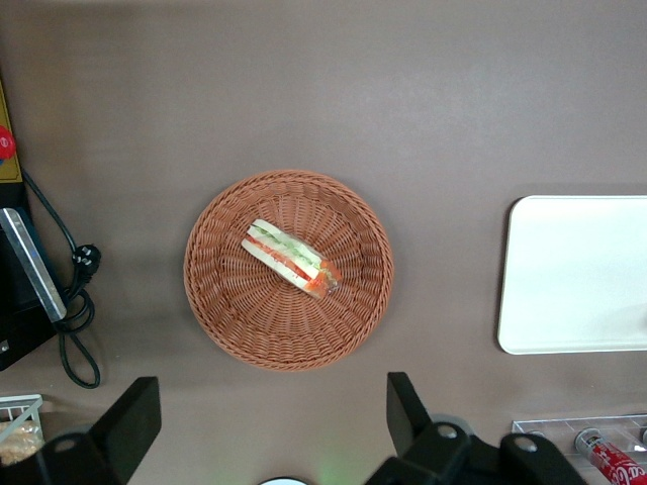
depth of the surface at column 549, row 193 - 24.1 inches
camera proximity the round reddish-brown basket at pixel column 234, row 302 vs the surface at column 416, row 414 - The surface at column 416, row 414
the cream tray at pixel column 577, row 273 camera range - 25.1 inches
distance camera to the surface at column 364, row 430 - 26.6 inches
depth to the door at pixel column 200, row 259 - No door in this image
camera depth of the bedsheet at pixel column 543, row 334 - Not in this picture
